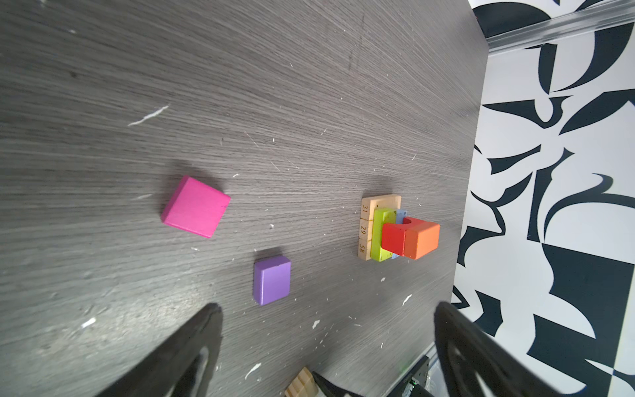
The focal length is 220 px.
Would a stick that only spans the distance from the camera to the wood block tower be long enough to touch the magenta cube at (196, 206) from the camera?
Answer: yes
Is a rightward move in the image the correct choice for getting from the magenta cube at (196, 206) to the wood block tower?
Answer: yes
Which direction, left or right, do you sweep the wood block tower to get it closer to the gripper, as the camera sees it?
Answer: left
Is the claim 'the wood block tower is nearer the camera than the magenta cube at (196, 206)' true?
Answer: no
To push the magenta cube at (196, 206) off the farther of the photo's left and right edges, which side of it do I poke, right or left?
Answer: left
